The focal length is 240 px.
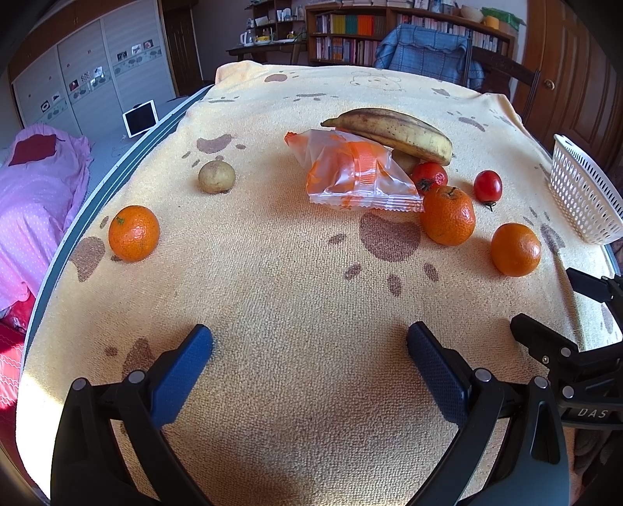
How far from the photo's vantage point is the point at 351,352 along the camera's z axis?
0.105 meters

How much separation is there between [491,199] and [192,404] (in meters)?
0.249

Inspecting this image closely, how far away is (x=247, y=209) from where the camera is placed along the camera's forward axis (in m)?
0.161

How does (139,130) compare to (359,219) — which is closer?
(359,219)

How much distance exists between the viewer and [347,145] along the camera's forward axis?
0.120 meters

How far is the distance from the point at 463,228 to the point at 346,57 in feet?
6.603

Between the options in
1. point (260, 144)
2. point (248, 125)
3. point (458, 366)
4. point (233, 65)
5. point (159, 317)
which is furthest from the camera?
point (233, 65)

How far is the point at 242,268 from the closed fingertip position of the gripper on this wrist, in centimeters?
4.7

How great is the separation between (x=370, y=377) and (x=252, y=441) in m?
0.061

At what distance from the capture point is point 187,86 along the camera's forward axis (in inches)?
128.02

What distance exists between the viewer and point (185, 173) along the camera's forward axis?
192 millimetres

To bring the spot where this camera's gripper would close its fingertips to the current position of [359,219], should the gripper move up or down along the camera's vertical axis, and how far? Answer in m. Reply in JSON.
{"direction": "up", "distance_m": 0.060}

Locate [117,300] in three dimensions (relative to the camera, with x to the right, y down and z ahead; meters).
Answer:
(-0.124, 0.028, 0.117)

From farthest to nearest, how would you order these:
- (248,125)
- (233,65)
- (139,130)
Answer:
(139,130)
(233,65)
(248,125)

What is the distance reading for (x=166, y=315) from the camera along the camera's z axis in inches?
4.51

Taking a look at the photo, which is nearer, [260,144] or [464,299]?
[464,299]

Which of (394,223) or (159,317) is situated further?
(394,223)

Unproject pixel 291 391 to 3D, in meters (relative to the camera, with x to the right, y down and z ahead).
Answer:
(-0.008, 0.060, 0.095)

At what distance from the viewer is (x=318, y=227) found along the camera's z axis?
15.1cm

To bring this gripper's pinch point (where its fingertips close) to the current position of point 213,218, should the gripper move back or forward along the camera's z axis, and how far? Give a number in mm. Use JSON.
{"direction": "forward", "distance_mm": 27}

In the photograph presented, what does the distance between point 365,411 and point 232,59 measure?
4.231 metres

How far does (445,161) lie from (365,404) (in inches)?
6.73

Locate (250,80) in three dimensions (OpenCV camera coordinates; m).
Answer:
(-0.110, -0.331, 0.352)

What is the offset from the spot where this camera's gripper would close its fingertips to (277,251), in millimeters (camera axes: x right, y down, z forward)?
(-18, -38, 10)

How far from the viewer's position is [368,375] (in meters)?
0.098

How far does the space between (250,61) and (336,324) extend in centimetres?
52.4

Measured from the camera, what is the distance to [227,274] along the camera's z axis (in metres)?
0.132
